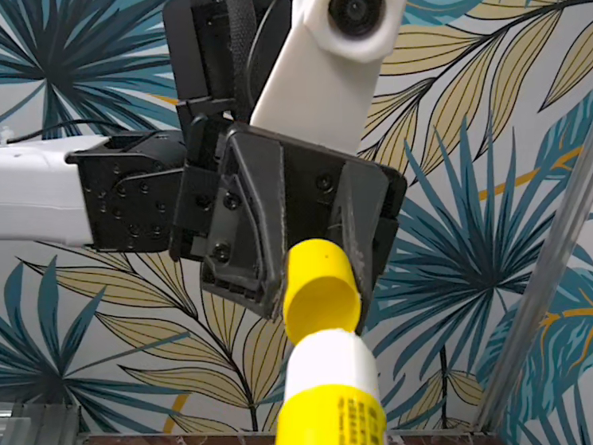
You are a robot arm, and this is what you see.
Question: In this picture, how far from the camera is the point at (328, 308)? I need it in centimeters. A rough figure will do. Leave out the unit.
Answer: 16

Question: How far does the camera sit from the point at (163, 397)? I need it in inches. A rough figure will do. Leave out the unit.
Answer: 33

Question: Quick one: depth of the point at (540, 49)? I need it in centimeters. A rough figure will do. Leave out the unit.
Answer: 75

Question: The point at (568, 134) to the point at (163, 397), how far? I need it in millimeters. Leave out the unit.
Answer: 734

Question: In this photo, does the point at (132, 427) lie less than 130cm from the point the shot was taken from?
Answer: Yes

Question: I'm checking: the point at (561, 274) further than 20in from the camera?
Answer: Yes

